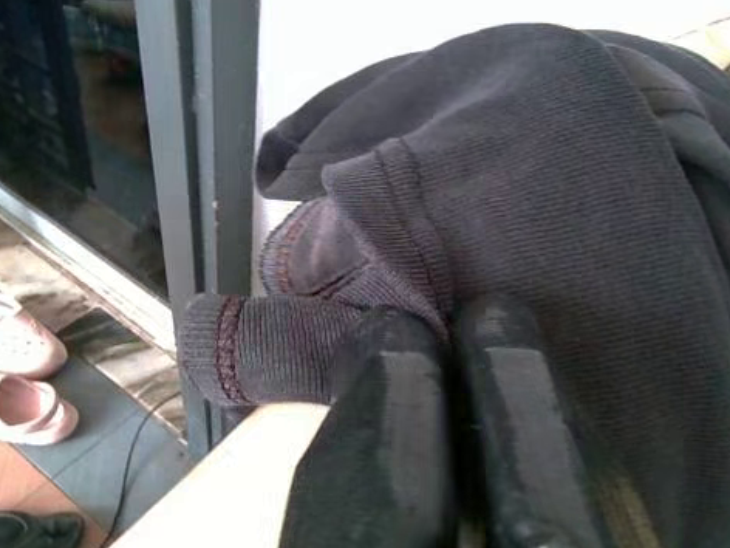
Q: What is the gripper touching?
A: It appears to be touching a dark ribbed garment.
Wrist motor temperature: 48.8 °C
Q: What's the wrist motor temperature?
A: 48.8 °C
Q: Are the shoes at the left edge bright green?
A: No, they're pale pink.
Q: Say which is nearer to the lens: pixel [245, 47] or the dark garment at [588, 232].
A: It's the dark garment at [588, 232].
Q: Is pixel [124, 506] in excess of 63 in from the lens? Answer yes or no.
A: No.
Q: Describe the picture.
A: Two black gripper fingers are at a dark grey ribbed garment draped over a pale surface, beside a grey door frame with pink shoes on the floor.
